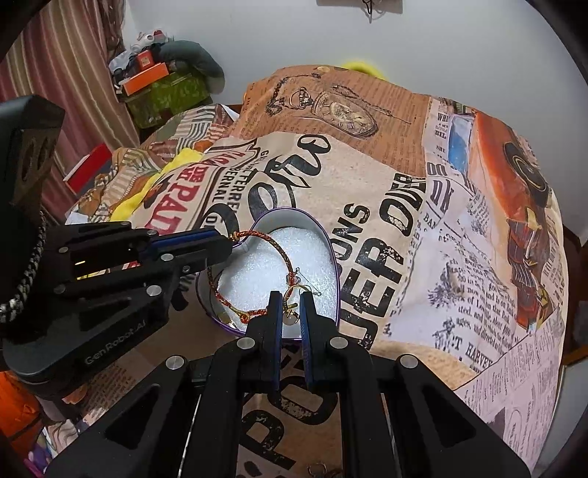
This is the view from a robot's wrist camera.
[request] The surface at 312,376 nearer to the lens than the surface at 393,78?
A) Yes B) No
[reply] A
[request] How much farther from the viewer is the surface at 323,66 than the surface at 202,330?
A) 29.9 centimetres B) 57.3 centimetres
[reply] A
[request] Tell me how far it is between the surface at 312,376 and the surface at 323,66.
A) 65.1 centimetres B) 118.2 centimetres
[reply] A
[request] Could you tell me how far apart the surface at 202,330 and the surface at 193,350 really are in cm?
[reply] 1.8 centimetres
